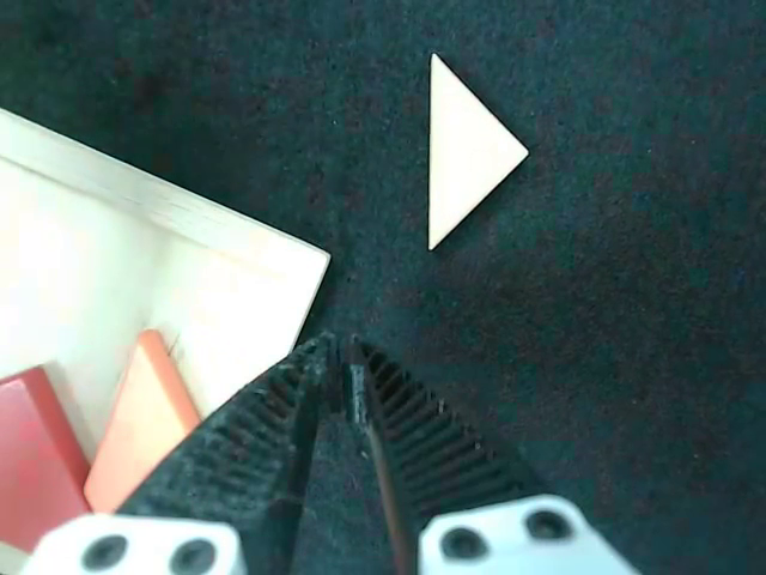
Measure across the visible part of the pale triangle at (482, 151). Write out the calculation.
True size ≈ 2.5 cm
Edge pixels: (428, 151), (528, 152)
Size in pixels = √((528 - 428)² + (152 - 151)²) = 100 px
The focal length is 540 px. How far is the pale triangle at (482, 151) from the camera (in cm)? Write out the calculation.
Depth = focal length · true size / size in pixels = 540 · 2.5 / 100 = 13.5 cm
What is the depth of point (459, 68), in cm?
14.2
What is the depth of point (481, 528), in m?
0.077
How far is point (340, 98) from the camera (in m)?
0.143
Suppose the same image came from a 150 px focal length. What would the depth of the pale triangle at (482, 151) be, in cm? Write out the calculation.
Depth = focal length · true size / size in pixels = 150 · 2.5 / 100 = 3.8 cm
